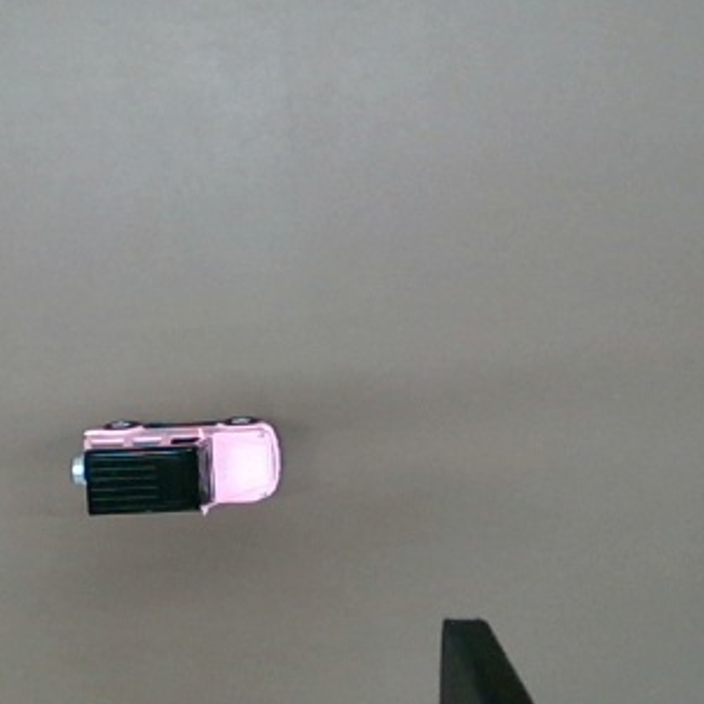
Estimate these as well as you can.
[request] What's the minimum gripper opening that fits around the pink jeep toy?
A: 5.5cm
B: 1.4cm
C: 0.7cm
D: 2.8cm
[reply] A
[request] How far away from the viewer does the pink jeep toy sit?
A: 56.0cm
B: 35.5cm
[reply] A
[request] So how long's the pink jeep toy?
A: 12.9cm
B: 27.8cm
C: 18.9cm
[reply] A
